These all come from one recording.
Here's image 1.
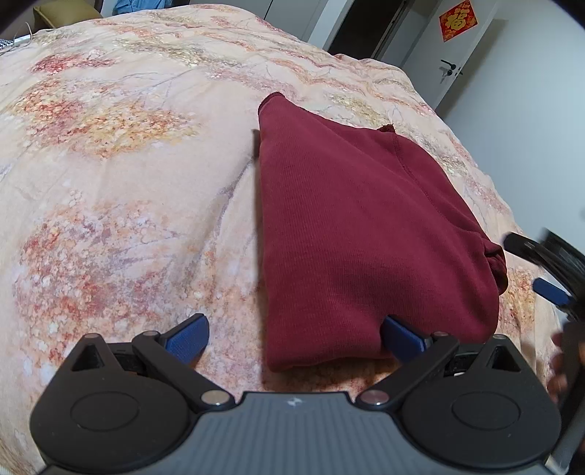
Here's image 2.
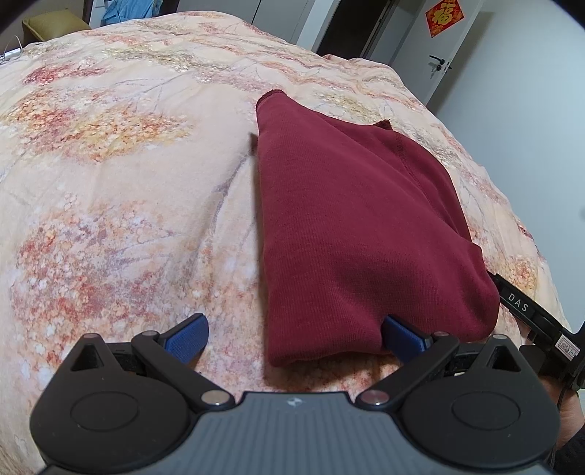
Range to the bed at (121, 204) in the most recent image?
15.4 centimeters

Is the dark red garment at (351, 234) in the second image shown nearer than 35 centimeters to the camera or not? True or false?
true

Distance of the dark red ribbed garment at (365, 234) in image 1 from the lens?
15.5 centimeters

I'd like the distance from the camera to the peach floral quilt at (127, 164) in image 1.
17.7 centimeters

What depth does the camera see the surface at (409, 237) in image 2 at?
16.7 centimeters

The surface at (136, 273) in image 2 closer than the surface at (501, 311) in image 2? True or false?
true

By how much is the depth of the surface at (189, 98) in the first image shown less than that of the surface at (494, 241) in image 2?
4.7 centimeters

